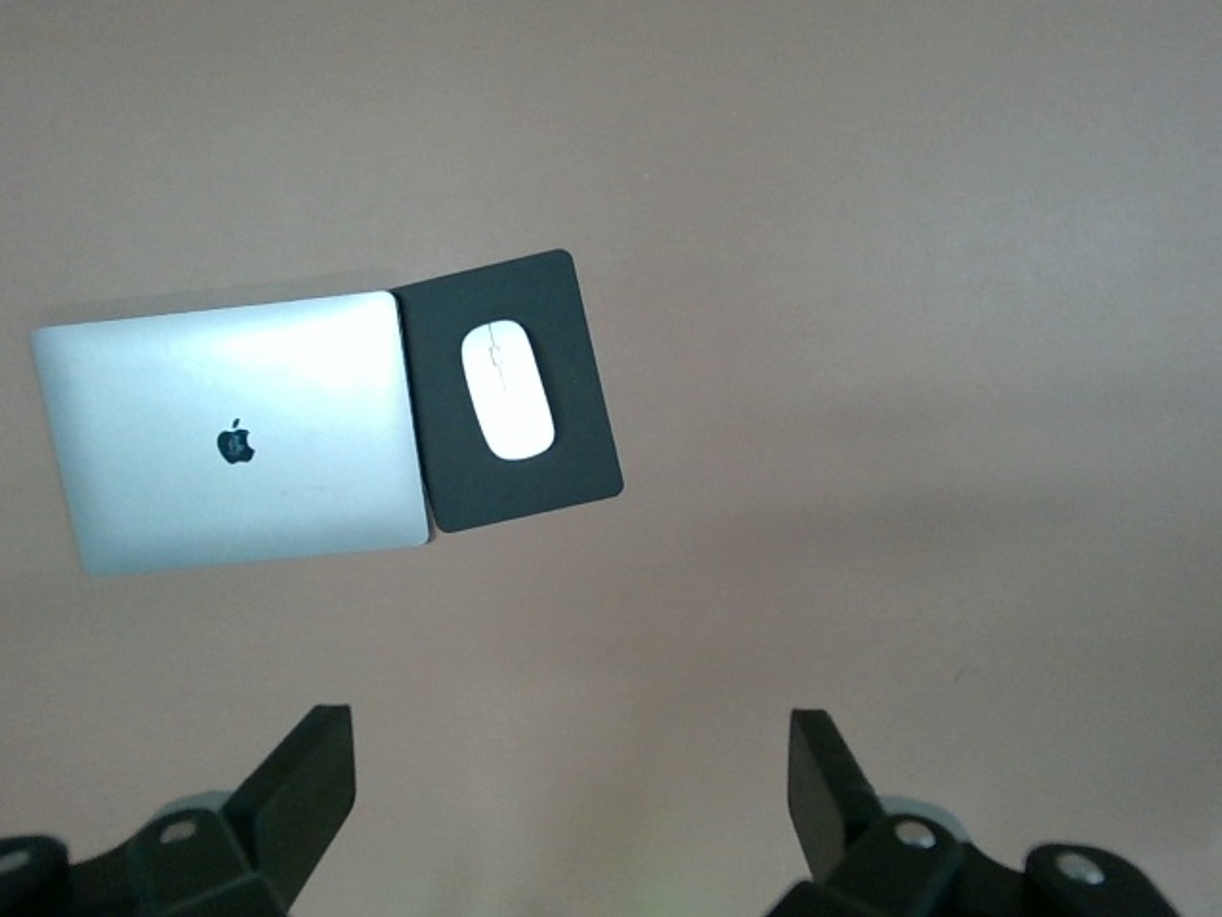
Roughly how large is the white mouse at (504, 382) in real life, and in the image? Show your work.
True size ≈ 11.2 cm
Edges: (487, 323), (526, 457)
Apparent size = √((526 - 487)² + (457 - 323)²) = 140 px
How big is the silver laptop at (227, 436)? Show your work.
True size ≈ 30.0 cm
Edges: (58, 455), (411, 417)
Apparent size = √((411 - 58)² + (455 - 417)²) = 355 px
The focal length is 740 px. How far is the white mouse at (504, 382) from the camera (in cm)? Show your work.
Distance = focal length × true size / apparent size = 740 × 11.2 / 140 = 59.2 cm
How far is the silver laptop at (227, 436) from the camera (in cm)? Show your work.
Distance = focal length × true size / apparent size = 740 × 30.0 / 355 = 62.5 cm
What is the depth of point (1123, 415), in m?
0.619
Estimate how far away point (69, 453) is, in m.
0.613
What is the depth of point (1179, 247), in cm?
59.8
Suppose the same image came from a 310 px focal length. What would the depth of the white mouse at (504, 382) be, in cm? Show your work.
Distance = focal length × true size / apparent size = 310 × 11.2 / 140 = 24.8 cm
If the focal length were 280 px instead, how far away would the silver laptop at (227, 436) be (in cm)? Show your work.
Distance = focal length × true size / apparent size = 280 × 30.0 / 355 = 23.7 cm
